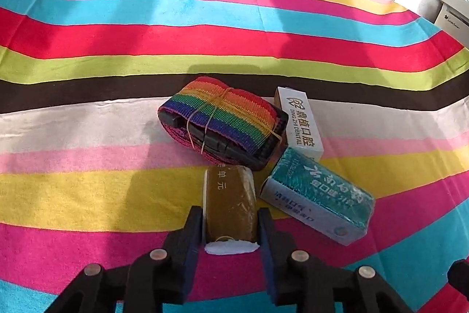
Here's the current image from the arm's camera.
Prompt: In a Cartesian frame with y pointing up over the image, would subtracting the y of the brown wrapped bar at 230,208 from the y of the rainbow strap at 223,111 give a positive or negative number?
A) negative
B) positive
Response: B)

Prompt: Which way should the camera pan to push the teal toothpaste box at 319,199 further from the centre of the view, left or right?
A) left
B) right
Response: A)

